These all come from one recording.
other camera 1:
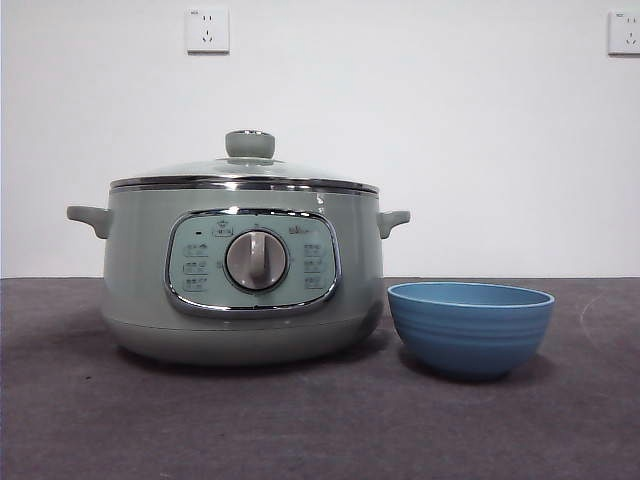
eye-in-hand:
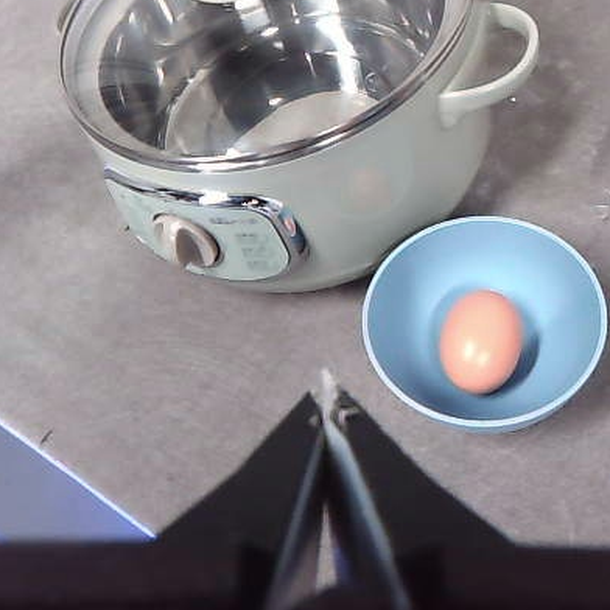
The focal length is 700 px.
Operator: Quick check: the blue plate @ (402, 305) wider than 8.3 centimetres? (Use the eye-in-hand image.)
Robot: yep
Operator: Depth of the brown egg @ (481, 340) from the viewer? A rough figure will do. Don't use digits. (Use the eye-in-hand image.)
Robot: thirty-seven centimetres
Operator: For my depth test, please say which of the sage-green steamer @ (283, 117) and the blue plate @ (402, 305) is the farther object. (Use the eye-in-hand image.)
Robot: the sage-green steamer
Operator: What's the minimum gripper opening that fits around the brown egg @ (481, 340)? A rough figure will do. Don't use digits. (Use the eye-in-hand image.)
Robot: four centimetres
